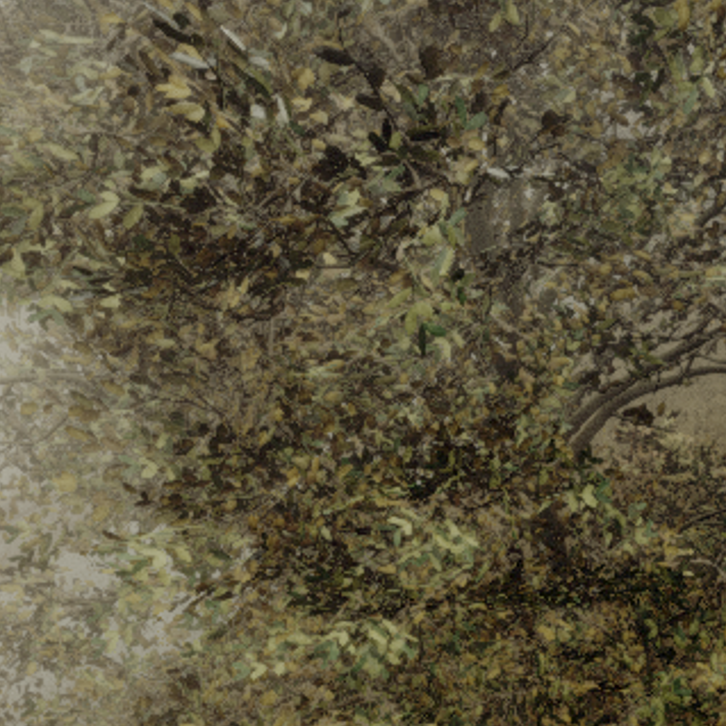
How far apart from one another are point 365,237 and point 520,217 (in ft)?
14.3

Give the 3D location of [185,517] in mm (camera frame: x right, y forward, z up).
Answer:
(-1195, 5336, -1113)

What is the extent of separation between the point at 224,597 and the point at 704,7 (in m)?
5.65

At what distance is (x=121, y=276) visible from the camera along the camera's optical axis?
443cm

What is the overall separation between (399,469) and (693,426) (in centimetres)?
1453

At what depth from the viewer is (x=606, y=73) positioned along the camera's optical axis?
707cm

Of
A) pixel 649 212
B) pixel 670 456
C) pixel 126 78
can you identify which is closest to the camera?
pixel 126 78

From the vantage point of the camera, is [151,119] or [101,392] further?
[101,392]

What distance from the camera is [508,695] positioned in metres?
7.28

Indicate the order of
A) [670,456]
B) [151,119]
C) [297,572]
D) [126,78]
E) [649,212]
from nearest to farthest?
1. [126,78]
2. [297,572]
3. [151,119]
4. [649,212]
5. [670,456]

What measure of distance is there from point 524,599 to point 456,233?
320 centimetres

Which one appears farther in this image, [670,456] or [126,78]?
[670,456]

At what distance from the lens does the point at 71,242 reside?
5524 millimetres

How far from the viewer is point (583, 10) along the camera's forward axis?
5.75 metres

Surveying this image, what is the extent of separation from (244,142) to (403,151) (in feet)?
3.07

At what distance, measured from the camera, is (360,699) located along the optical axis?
19.2 ft

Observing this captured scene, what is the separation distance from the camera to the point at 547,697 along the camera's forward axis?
656cm

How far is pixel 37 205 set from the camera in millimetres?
4916

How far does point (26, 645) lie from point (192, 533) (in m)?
6.64

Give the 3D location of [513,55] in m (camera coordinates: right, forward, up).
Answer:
(1.42, 6.75, 2.78)

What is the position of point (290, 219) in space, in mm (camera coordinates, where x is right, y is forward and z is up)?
(-340, 4014, 733)

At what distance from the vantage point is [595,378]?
305 inches

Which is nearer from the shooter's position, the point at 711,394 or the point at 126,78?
the point at 126,78
